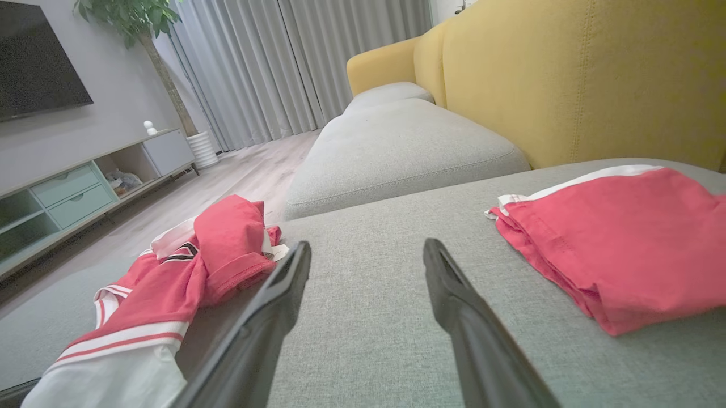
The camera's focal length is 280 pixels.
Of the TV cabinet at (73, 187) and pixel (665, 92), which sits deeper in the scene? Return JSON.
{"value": "TV cabinet at (73, 187)"}
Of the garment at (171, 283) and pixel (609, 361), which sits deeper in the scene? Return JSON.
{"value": "garment at (171, 283)"}
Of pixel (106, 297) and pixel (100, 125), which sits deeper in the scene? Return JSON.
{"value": "pixel (100, 125)"}
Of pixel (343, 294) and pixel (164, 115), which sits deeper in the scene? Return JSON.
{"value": "pixel (164, 115)"}
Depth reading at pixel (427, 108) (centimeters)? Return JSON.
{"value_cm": 105.6}
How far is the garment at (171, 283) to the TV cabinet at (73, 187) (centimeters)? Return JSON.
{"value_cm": 226.0}
